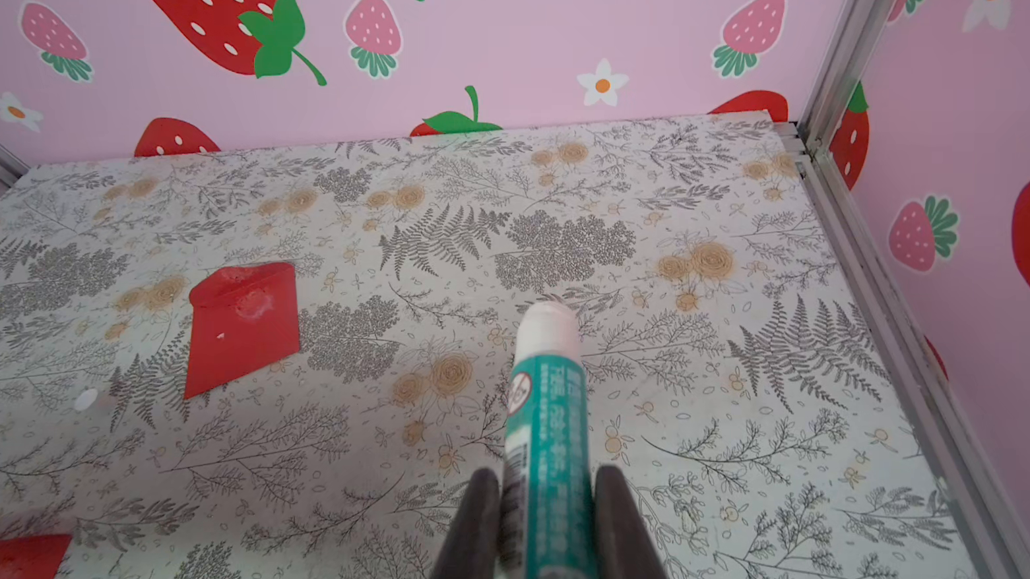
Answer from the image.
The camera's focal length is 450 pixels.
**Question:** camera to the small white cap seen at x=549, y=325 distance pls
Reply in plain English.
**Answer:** Close to 11 cm.

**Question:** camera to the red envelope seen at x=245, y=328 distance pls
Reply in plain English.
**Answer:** Close to 45 cm.

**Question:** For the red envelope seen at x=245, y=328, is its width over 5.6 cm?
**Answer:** yes

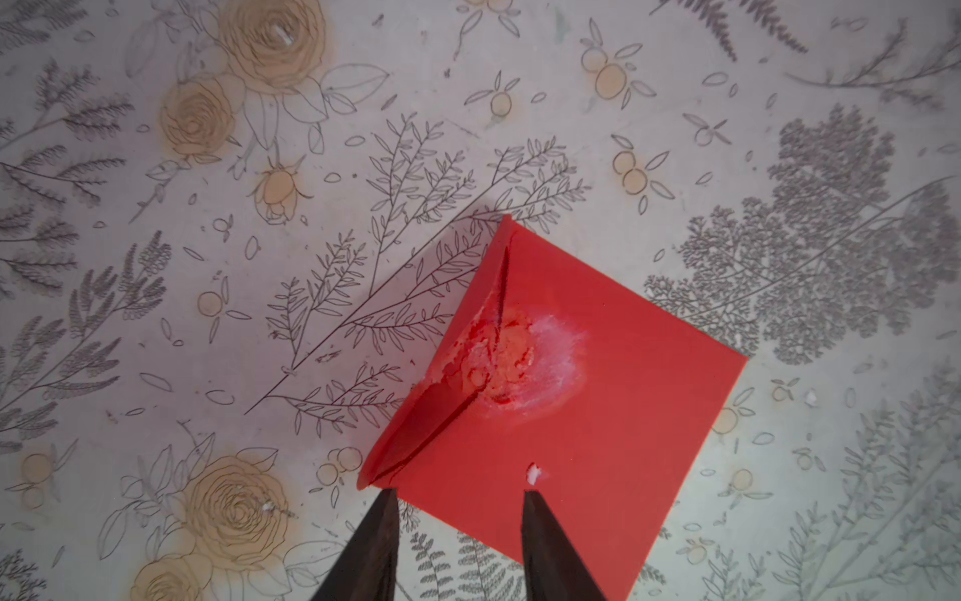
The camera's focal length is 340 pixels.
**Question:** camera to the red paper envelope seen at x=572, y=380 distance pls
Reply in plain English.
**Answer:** Close to 13 cm.

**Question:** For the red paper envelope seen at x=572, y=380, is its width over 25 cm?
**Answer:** no

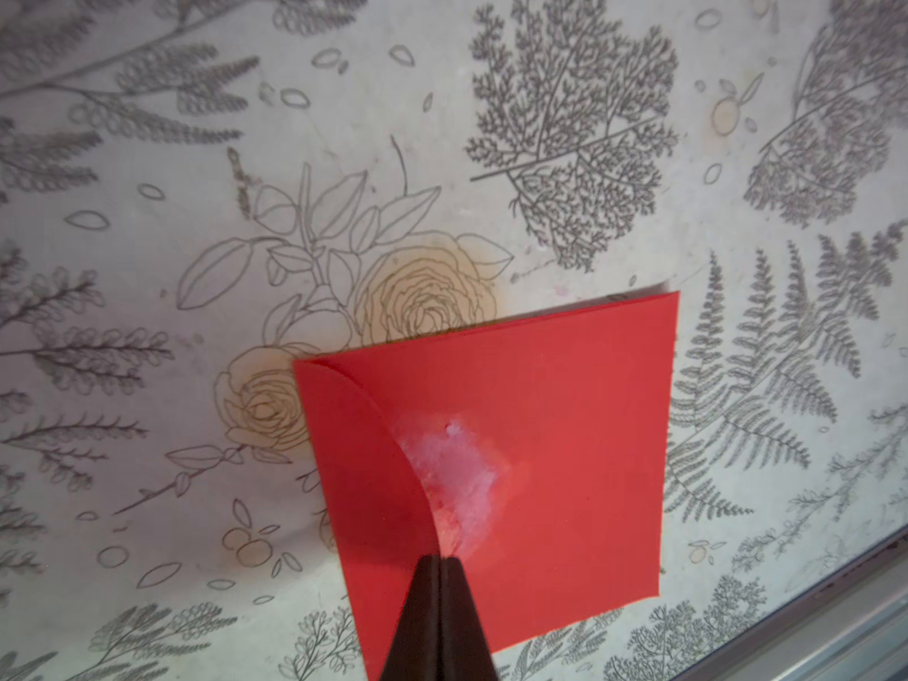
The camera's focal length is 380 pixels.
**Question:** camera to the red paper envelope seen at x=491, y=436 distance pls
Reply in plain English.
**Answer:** Close to 11 cm.

